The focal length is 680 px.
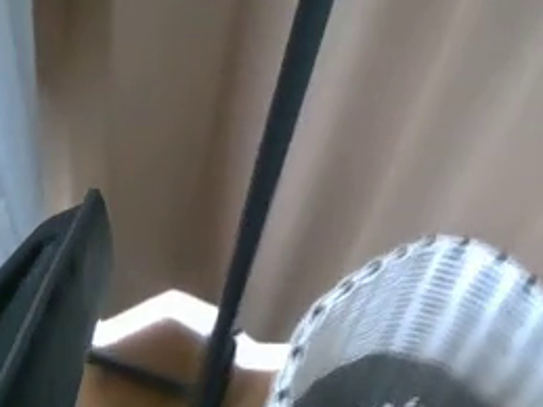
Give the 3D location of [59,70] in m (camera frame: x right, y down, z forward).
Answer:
(-0.218, -0.137, 0.736)

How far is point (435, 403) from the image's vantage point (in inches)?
28.23

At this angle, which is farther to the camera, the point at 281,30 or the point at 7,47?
the point at 281,30

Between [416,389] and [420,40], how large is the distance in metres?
0.363

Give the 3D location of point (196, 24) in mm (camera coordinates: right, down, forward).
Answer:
(-70, -170, 670)

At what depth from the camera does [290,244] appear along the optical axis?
0.906 meters

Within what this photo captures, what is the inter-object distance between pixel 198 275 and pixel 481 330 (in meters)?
0.428

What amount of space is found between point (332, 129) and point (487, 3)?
21.3 cm

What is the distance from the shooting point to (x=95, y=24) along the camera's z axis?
2.226 feet

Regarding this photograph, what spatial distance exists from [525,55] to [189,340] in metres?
0.580

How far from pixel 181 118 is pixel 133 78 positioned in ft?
0.224

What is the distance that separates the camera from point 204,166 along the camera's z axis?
81.0 centimetres

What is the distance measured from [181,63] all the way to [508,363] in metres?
0.446

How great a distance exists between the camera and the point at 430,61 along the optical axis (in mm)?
688

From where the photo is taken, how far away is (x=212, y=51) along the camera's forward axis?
27.37 inches

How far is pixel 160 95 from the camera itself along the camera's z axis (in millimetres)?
733

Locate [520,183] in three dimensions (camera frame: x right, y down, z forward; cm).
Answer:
(28.9, -2.3, 77.2)

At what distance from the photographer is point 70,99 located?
30.12 inches

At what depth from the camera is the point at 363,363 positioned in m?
0.669
